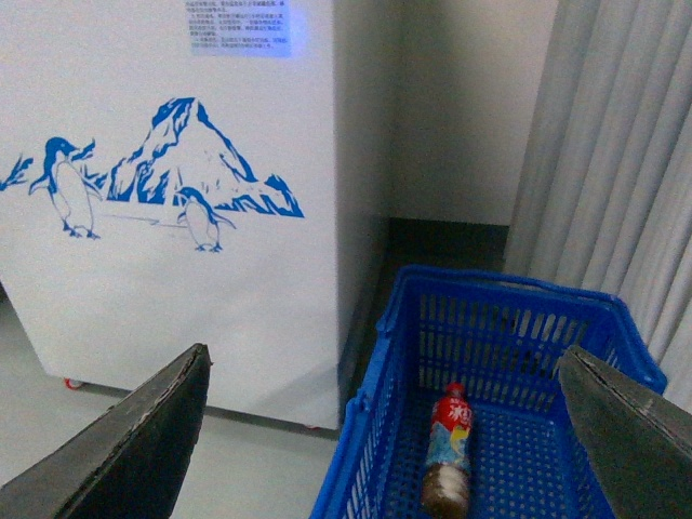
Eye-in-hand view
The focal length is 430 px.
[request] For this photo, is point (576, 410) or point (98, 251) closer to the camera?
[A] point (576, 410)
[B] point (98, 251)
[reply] A
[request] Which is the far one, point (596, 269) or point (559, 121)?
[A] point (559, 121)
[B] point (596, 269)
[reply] A
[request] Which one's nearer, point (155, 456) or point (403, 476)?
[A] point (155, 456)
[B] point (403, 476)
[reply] A
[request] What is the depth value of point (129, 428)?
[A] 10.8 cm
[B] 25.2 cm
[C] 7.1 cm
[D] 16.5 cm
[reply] C
